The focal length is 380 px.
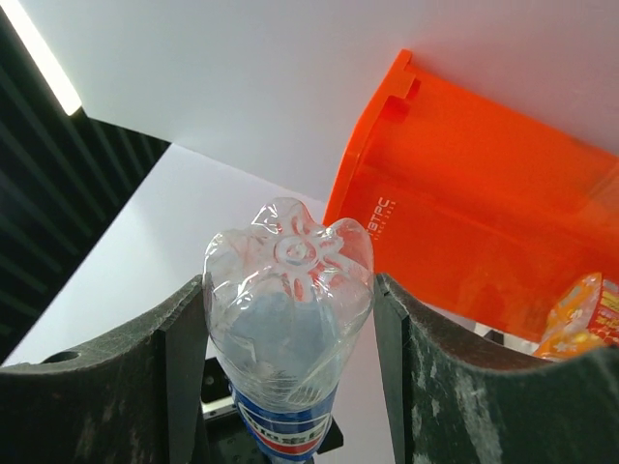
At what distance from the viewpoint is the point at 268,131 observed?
885 millimetres

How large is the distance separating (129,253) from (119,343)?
94.3 cm

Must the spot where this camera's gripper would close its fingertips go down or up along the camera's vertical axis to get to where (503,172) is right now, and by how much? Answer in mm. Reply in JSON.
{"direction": "up", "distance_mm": 96}

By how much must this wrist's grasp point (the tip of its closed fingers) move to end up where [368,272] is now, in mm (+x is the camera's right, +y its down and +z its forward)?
(29, -4, 4)

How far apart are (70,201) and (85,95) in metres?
1.542

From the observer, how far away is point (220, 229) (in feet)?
3.209

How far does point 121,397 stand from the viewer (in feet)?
0.241

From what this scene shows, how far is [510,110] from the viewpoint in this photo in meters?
0.566

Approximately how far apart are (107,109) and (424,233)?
39.48 inches

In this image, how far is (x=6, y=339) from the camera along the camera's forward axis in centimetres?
230.7

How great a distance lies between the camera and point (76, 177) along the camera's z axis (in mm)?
2300

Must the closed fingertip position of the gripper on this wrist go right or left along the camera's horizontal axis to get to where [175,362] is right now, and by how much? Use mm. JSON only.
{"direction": "left", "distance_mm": 31}

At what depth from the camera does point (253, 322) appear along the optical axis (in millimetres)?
131

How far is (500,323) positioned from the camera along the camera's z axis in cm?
57.5

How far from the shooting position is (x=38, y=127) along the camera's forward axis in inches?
76.38

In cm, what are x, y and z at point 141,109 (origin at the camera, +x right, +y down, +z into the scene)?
(-45.9, -33.6, 101.1)

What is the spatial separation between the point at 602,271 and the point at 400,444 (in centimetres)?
46.2

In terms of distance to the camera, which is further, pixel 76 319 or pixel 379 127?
pixel 76 319

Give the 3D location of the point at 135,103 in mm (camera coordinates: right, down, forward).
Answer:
(-471, -349, 1002)

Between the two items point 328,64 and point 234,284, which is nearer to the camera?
point 234,284

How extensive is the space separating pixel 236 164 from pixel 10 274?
1.941 metres

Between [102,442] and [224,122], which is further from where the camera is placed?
[224,122]

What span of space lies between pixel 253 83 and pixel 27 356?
0.762 meters

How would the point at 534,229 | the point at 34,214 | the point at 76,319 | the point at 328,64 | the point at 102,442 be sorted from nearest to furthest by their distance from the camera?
the point at 102,442, the point at 534,229, the point at 328,64, the point at 76,319, the point at 34,214

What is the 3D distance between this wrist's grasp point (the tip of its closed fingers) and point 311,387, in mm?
41

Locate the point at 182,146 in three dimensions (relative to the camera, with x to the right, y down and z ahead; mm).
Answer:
(-367, -249, 1065)

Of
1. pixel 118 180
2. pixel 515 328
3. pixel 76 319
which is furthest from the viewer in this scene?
pixel 118 180
